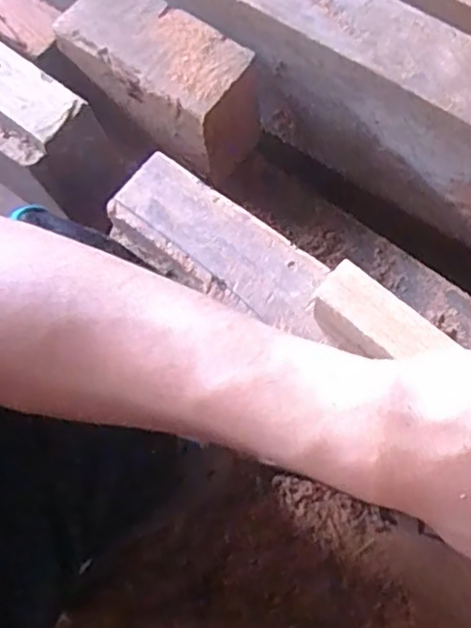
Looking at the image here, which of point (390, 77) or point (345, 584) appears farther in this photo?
point (345, 584)

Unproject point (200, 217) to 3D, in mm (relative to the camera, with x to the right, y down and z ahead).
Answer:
(-16, -51, 345)

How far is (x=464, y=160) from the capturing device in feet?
1.22

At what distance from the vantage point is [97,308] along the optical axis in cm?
25.6

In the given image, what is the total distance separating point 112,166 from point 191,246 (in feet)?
0.43

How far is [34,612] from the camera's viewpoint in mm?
665

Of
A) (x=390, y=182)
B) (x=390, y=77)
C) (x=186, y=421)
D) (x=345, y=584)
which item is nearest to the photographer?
(x=186, y=421)

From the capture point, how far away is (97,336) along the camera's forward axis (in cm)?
25.3

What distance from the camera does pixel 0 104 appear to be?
388mm

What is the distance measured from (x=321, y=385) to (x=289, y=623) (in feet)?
1.62

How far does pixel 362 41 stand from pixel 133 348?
231 mm

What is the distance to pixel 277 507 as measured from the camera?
66.1 cm

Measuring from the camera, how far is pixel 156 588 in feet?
2.22

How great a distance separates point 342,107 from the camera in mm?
409

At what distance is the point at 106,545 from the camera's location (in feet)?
2.22

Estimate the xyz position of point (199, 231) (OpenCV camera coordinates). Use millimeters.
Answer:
(-17, -43, 342)

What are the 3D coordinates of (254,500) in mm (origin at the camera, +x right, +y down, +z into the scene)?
(23, 189, 666)

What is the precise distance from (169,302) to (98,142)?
7.64 inches

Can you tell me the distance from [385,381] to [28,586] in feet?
1.81

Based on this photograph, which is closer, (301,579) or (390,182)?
(390,182)

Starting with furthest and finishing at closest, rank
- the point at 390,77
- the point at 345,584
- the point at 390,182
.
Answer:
1. the point at 345,584
2. the point at 390,182
3. the point at 390,77

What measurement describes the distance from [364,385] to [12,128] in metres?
0.26
